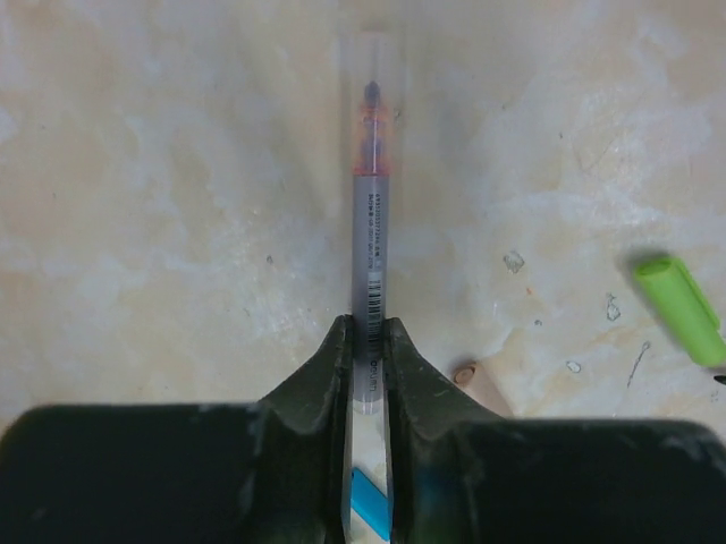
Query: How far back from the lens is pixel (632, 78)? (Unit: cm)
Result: ~12.6 centimeters.
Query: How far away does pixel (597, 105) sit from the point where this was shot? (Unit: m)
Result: ~0.129 meters.
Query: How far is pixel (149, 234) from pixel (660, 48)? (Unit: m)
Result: ~0.170 meters.
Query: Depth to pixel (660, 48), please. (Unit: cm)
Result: ~12.3 centimeters.
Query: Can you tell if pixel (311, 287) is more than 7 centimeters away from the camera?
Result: Yep.
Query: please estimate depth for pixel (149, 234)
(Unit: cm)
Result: ~15.5 centimeters.
